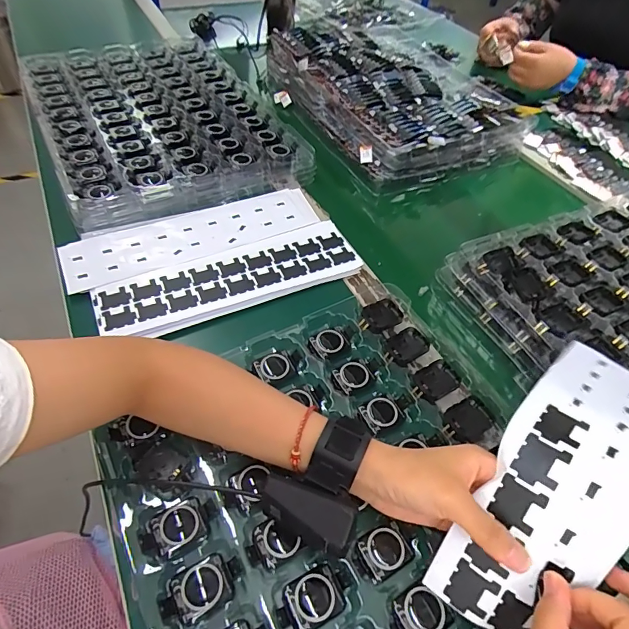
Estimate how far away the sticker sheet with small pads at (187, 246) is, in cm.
53.6
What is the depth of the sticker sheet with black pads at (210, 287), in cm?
48.8
